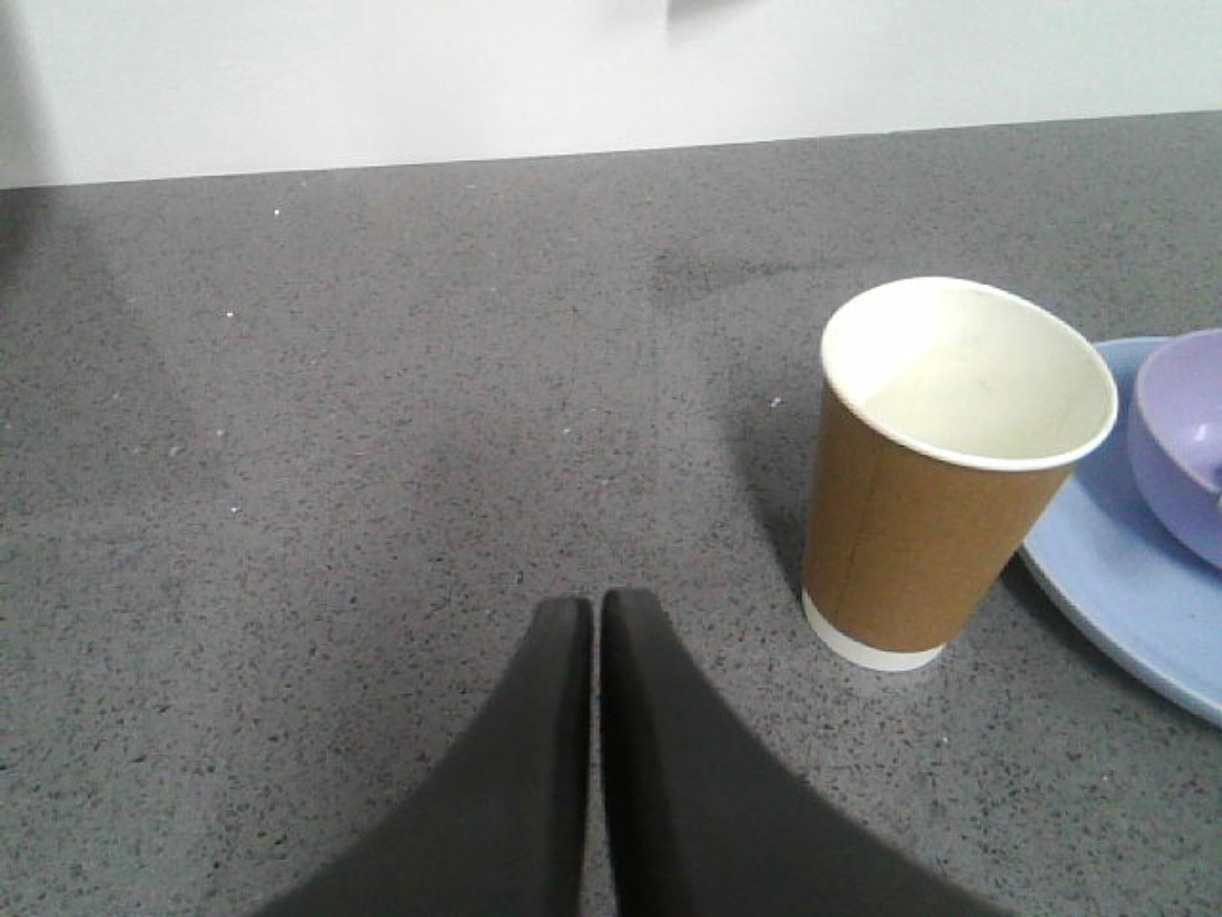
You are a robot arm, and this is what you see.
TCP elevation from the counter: 21.2 cm
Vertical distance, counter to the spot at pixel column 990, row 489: 11.7 cm
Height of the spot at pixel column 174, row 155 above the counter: 1.8 cm
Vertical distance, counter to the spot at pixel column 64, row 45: 9.4 cm
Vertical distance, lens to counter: 31.7 cm
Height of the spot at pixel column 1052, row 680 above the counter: 0.0 cm
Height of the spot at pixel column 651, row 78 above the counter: 5.3 cm
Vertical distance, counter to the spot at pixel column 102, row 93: 6.4 cm
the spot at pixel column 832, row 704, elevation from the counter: 0.0 cm
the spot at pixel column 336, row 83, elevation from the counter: 6.2 cm
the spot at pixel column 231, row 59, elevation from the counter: 8.0 cm
